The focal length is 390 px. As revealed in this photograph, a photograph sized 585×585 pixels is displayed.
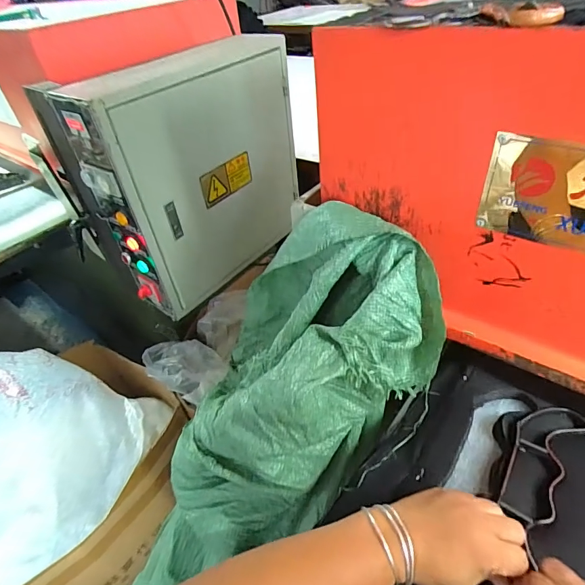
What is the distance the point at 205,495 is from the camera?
60.1 centimetres

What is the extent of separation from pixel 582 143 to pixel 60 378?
1.052 meters

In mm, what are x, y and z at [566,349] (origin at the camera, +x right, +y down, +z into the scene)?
(319, 66, 450)

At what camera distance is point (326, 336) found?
0.444 meters

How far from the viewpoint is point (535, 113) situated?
0.344 m

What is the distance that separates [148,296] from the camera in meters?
0.932

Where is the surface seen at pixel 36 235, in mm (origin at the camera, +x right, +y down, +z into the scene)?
(-701, -155, 1057)

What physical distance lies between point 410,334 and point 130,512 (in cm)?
91.8

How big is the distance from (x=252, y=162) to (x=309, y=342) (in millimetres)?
644

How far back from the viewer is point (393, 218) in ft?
1.633

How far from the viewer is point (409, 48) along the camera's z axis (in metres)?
0.362

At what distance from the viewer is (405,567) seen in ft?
1.056

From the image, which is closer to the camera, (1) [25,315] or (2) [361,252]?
(2) [361,252]

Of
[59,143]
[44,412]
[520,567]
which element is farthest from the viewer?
[44,412]

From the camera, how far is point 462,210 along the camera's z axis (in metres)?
0.438

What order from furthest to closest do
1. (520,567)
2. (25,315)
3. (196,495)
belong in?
(25,315) → (196,495) → (520,567)

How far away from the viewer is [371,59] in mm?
394

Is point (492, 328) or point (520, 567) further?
point (492, 328)

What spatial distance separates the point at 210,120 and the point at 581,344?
0.741 metres

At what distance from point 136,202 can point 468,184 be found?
58.8 centimetres

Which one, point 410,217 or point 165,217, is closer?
point 410,217

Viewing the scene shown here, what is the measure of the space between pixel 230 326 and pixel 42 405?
1.766ft

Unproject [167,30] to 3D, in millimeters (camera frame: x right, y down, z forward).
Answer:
(-300, -629, 928)
